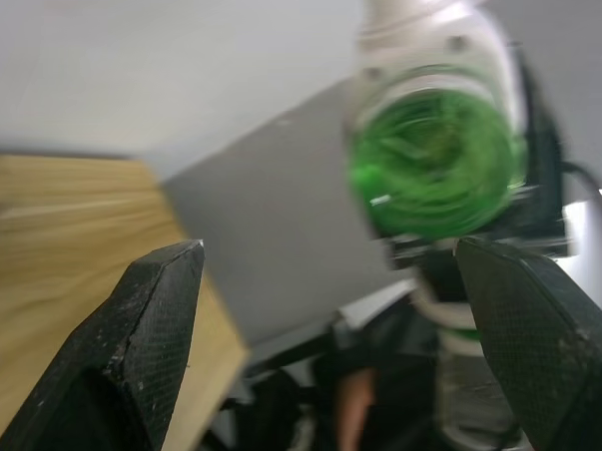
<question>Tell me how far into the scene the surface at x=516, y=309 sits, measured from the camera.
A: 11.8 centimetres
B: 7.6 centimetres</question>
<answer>B</answer>
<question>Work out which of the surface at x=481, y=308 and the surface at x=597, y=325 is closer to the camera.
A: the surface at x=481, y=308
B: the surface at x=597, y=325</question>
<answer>B</answer>
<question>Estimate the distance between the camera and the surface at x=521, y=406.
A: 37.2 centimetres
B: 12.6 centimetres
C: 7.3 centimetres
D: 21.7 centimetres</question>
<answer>C</answer>
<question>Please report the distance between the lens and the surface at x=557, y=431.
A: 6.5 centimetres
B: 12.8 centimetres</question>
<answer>A</answer>
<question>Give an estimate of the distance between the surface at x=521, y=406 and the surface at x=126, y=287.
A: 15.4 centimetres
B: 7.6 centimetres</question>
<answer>B</answer>
